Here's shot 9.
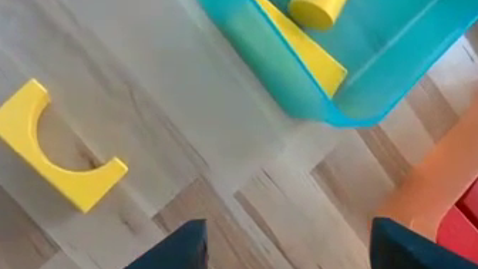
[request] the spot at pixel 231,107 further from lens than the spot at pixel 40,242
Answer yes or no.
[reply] Yes.
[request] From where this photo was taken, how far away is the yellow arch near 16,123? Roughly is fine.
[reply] 210 millimeters.
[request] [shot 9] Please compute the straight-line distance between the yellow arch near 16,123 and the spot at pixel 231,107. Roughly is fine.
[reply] 116 millimeters.
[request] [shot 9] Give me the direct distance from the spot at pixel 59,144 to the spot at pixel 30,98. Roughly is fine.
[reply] 37 millimeters.
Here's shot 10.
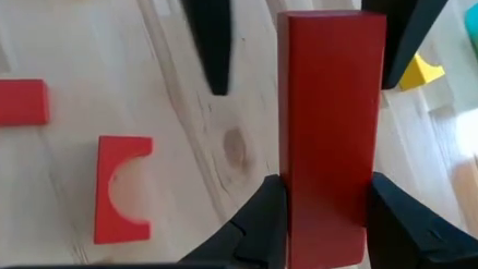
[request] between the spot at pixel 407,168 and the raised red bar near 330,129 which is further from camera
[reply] The spot at pixel 407,168.
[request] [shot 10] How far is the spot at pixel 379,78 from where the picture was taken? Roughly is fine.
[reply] 85 millimeters.
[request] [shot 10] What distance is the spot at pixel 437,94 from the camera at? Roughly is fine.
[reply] 336 millimeters.
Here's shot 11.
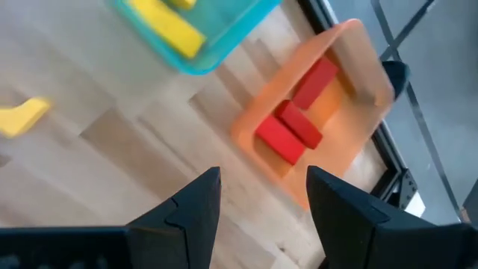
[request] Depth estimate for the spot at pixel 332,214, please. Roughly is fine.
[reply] 81 millimeters.
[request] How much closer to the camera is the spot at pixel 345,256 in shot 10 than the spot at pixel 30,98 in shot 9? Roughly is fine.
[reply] 111 millimeters.
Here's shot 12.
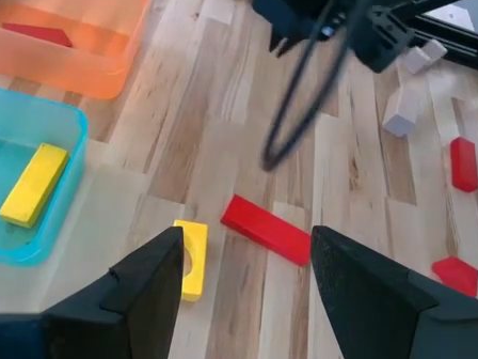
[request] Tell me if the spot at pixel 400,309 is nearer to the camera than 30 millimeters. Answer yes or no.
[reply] No.
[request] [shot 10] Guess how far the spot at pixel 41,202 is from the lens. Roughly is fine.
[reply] 226 millimeters.
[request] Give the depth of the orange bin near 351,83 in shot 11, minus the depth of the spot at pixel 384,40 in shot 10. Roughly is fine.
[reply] 253 millimeters.
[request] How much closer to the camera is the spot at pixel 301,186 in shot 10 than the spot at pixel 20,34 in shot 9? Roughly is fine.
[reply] 147 millimeters.
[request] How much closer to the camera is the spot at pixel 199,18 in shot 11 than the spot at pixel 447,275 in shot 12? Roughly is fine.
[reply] 116 millimeters.
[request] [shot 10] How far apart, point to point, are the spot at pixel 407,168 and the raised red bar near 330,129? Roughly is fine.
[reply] 261 millimeters.
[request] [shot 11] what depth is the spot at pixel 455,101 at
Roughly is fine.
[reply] 2257 millimeters.
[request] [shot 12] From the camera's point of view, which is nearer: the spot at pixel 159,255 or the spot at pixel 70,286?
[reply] The spot at pixel 159,255.
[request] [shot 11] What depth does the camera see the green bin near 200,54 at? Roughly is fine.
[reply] 241 millimeters.
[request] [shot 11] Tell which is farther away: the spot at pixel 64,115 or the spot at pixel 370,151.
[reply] The spot at pixel 370,151.
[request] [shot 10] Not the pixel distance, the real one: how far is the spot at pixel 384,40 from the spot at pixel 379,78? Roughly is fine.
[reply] 9 millimeters.
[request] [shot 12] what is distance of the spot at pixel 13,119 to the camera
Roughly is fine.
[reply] 292 millimeters.
